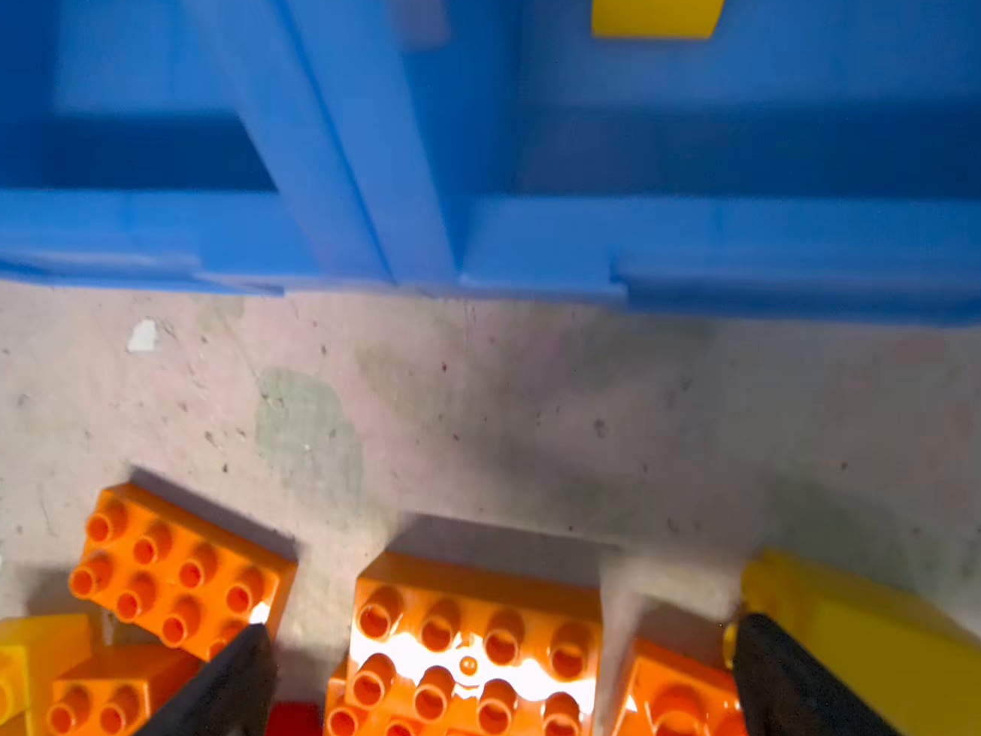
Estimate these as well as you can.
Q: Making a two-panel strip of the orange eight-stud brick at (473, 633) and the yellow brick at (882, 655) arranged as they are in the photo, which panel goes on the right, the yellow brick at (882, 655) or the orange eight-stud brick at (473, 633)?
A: the yellow brick
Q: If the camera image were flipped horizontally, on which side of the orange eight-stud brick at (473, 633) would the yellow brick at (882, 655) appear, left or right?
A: left
